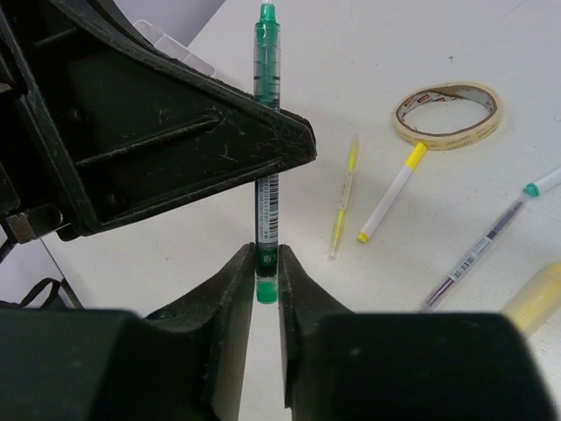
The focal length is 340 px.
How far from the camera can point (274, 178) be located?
5.33 inches

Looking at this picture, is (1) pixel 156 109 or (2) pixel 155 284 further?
(2) pixel 155 284

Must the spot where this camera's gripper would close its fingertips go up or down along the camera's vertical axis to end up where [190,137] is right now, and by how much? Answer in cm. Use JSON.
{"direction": "up", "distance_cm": 4.3}

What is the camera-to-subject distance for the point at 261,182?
135 millimetres

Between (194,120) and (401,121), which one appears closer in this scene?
(194,120)

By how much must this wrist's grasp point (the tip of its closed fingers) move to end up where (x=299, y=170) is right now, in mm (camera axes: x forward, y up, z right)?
(278, 72, 29)

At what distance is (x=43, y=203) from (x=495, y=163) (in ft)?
1.178

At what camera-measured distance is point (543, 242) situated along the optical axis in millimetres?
283

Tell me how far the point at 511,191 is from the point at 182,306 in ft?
1.080

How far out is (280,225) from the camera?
1.328 feet

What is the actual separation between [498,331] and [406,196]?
1.110 feet

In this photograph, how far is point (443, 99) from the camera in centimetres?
37.8

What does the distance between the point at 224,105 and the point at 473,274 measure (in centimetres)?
27.3

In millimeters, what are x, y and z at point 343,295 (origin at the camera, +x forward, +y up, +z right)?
(90, -21, 16)

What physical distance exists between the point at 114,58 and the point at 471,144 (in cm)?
34.1

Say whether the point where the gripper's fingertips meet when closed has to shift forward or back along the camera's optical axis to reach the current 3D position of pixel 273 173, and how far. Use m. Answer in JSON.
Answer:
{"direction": "back", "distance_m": 0.028}

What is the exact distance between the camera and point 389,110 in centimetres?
40.6

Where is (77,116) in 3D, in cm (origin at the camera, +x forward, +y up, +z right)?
(11.1, 3.2, -6.6)

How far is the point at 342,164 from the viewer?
403mm

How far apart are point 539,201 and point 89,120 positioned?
34.3cm

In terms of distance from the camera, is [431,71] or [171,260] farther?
[171,260]

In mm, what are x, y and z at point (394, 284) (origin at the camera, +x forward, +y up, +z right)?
(320, -64, 107)

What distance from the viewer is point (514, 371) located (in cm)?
3.1

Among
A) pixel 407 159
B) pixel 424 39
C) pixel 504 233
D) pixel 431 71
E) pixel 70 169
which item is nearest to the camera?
pixel 70 169

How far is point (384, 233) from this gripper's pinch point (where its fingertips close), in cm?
22.5

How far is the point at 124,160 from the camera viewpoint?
0.120 metres

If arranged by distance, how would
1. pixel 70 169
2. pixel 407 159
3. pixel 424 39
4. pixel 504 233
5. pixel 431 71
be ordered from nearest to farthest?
pixel 70 169
pixel 504 233
pixel 407 159
pixel 431 71
pixel 424 39
